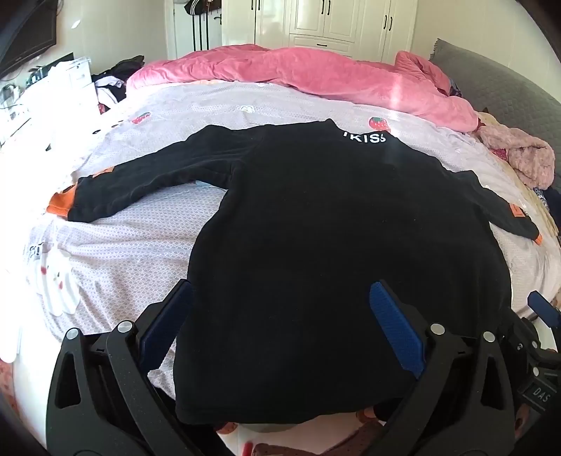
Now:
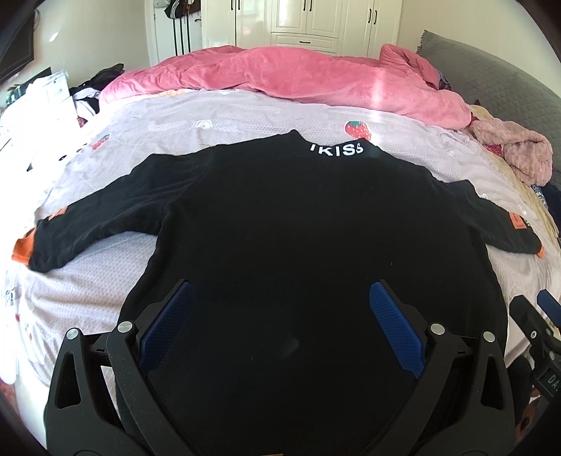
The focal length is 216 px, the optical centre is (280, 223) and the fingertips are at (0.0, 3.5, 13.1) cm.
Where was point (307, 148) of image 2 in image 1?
[341, 134]
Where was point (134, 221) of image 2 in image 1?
[205, 172]
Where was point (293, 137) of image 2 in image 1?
[329, 124]
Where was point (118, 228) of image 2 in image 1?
[188, 175]
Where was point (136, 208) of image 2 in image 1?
[203, 163]
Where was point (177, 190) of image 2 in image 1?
[238, 154]
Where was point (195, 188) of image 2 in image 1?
[254, 153]
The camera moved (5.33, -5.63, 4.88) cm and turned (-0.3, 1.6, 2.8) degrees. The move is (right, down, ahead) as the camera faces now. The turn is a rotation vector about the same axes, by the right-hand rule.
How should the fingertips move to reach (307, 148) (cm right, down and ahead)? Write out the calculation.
In image 1: (341, 134)
Lens distortion: too large to triangulate
Estimated depth ≈ 32.8 cm
Right of the camera ≈ 4.3 cm
Down from the camera ≈ -11.9 cm
Offset = (right, down, depth) - fingertips = (4.3, -11.9, 32.8) - (0.0, 3.5, 13.1) = (4.3, -15.4, 19.7) cm
Would the fingertips close on that exact spot? no
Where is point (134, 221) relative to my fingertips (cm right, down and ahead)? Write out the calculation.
In image 1: (205, 172)
Lens distortion: too large to triangulate
Estimated depth ≈ 19.5 cm
Right of the camera ≈ -15.7 cm
Down from the camera ≈ -0.2 cm
Offset = (right, down, depth) - fingertips = (-15.7, -0.2, 19.5) - (0.0, 3.5, 13.1) = (-15.7, -3.7, 6.4) cm
Would the fingertips close on that exact spot? no
